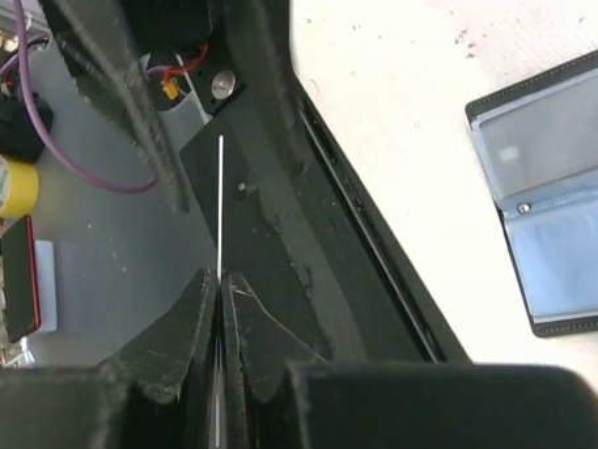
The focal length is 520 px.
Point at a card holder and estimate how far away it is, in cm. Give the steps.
Pixel: (562, 138)
Opposite edges: (557, 67), (590, 331)
Size in the image = sqrt((590 - 557)**2 + (331 - 67)**2) = 266 px
Physical size ~ 16.0 cm
Depth = focal length * physical size / size in the image = 520 * 16.0 / 266 = 31.3 cm
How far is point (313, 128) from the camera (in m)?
0.44
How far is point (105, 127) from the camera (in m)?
0.65
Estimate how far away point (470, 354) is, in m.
0.34
